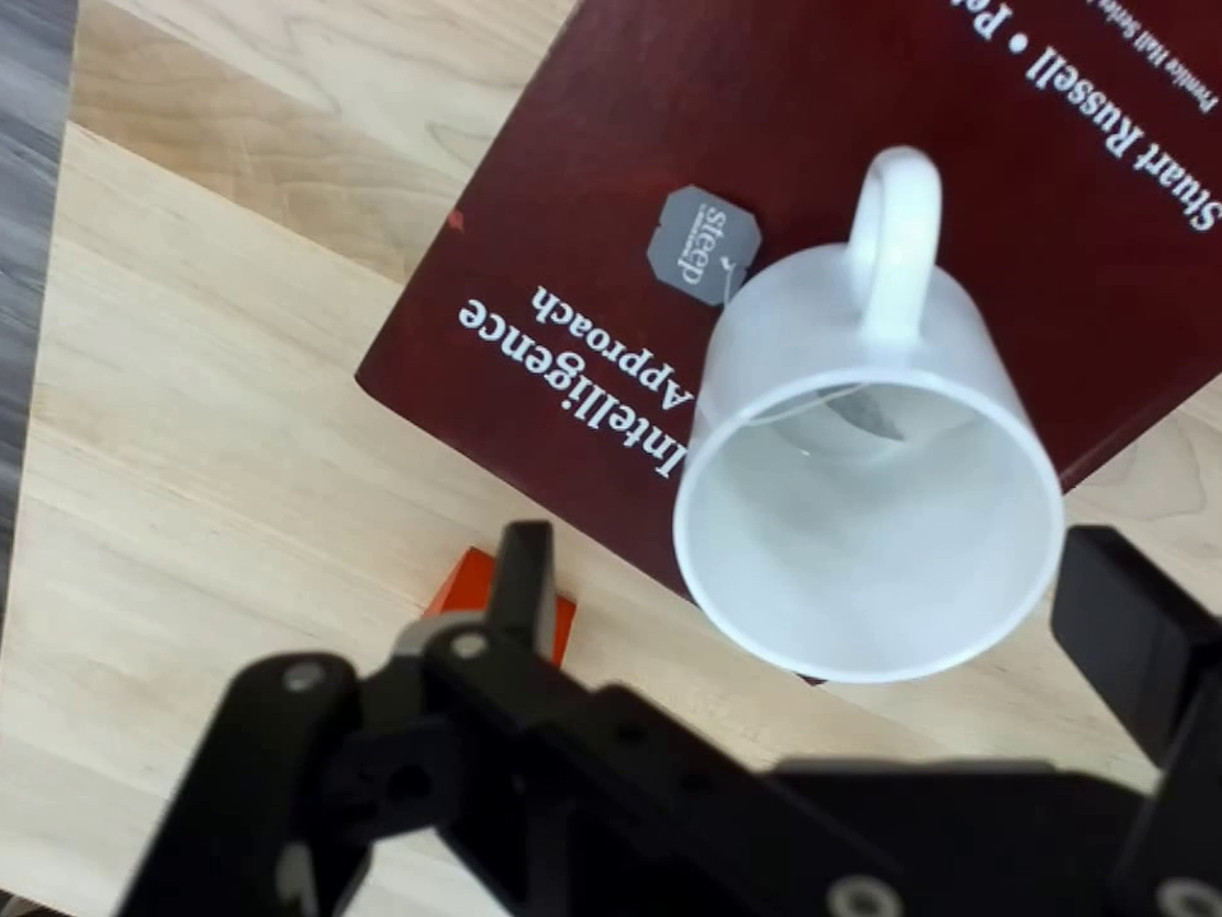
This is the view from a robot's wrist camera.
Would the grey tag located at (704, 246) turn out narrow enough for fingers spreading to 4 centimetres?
yep
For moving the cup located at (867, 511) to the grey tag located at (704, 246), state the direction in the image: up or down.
up
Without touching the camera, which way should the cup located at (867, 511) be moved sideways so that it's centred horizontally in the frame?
left
